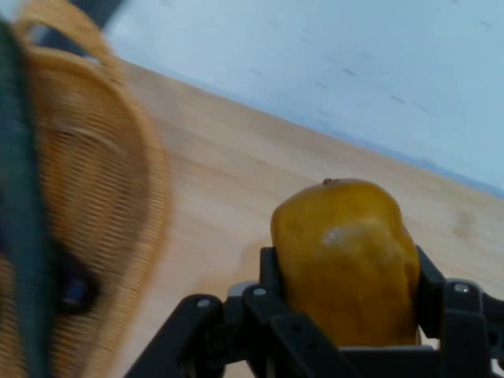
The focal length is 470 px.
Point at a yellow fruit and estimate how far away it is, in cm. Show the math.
Location: (349, 263)
Edges: (279, 266), (418, 260)
Size in the image = sqrt((418 - 279)**2 + (266 - 260)**2) = 139 px
True size ~ 4.6 cm
Distance = focal length * true size / size in the image = 470 * 4.6 / 139 = 15.6 cm
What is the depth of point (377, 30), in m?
0.47
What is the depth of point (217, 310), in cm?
13.3
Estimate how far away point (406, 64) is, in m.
0.46
